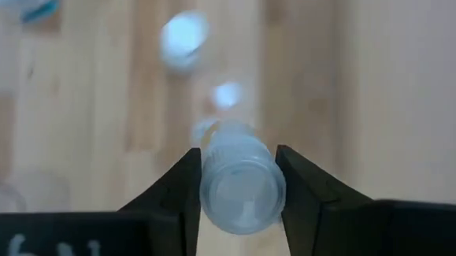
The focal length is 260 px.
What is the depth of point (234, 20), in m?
0.356
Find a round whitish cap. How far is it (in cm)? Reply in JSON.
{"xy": [185, 31], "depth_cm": 26.2}
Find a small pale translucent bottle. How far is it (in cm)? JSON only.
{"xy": [243, 184], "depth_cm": 8.6}
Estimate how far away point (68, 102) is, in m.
0.326
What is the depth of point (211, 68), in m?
0.349
